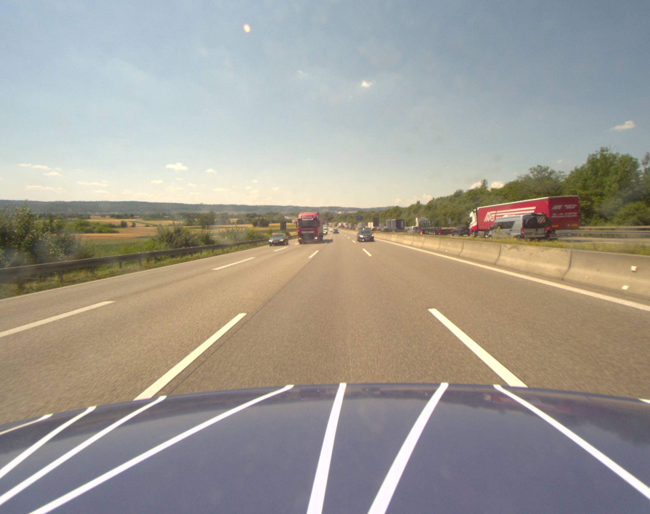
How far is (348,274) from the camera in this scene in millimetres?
11062

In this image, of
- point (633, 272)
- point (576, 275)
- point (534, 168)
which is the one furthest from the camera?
point (534, 168)

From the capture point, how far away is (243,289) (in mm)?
9277

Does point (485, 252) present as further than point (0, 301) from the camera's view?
Yes

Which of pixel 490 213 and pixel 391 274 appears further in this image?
pixel 490 213

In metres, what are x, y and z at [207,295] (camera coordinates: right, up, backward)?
(-3.24, -1.04, -8.72)

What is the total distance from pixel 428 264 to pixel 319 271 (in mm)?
4816

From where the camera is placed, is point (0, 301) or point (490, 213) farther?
point (490, 213)

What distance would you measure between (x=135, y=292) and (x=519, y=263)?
40.4 ft

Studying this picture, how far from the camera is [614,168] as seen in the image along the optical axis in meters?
43.6

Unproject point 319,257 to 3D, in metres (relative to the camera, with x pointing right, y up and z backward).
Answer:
(-0.30, -0.03, -18.17)

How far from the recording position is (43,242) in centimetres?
1384

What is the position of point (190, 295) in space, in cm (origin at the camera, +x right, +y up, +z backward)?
(-374, -104, -877)

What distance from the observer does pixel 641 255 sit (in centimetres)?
710

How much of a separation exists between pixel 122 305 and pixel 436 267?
10.4m

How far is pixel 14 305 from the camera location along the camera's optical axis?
343 inches

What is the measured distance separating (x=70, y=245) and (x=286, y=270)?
11768mm

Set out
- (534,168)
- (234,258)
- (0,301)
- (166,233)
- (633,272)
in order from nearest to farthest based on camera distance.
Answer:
(633,272) < (0,301) < (234,258) < (166,233) < (534,168)

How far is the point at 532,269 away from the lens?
8951mm

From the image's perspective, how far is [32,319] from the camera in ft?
23.3

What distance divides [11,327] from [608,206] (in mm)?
60576

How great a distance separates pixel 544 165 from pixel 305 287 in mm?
59396

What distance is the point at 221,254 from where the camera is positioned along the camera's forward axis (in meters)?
24.0
